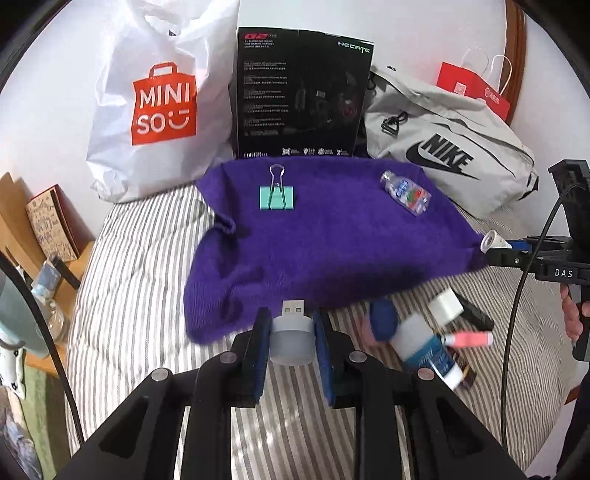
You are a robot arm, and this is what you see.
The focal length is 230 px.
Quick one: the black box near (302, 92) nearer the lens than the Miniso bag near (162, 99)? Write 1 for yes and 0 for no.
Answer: 0
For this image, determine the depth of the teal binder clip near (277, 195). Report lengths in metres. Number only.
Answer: 0.270
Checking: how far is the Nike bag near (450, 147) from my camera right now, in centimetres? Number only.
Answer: 28.2
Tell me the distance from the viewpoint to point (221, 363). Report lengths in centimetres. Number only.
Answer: 7.1
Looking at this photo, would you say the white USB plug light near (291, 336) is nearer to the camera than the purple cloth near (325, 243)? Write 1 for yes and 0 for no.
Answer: 1
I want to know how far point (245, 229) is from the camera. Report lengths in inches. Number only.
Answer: 9.7
